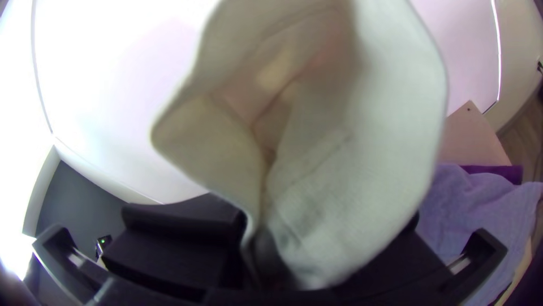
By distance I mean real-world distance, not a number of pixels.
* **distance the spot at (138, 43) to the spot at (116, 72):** 14 cm
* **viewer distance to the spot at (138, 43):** 35 cm
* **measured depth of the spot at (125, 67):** 39 cm
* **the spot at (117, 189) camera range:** 108 cm
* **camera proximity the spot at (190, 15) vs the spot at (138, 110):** The spot at (190, 15)
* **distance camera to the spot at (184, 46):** 36 cm
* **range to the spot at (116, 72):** 40 cm
